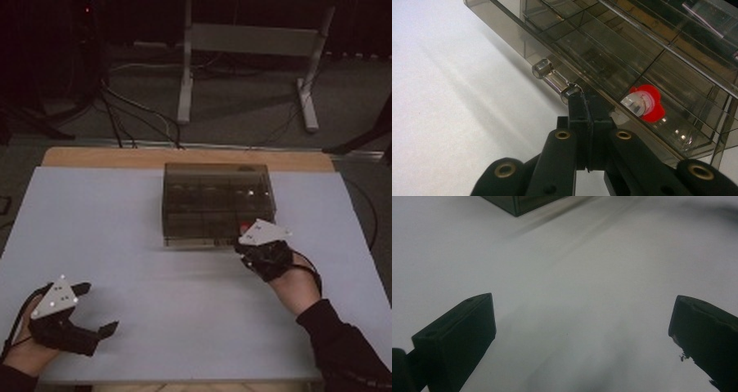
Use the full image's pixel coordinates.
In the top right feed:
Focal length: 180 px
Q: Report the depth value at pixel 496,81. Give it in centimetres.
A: 19.5 centimetres
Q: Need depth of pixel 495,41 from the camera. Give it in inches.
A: 8.9 inches
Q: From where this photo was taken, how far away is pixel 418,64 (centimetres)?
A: 18.7 centimetres
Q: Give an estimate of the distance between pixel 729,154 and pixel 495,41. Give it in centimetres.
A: 31.3 centimetres
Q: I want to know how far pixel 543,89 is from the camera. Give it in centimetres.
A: 20.3 centimetres
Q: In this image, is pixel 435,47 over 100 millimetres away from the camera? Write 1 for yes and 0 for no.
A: 1
